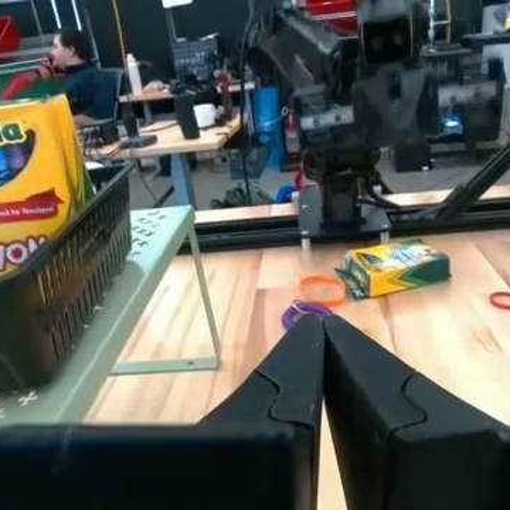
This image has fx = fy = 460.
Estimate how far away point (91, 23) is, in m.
3.456
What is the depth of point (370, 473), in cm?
6.7
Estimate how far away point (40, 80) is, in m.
0.212
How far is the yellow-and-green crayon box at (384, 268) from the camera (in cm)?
51.1
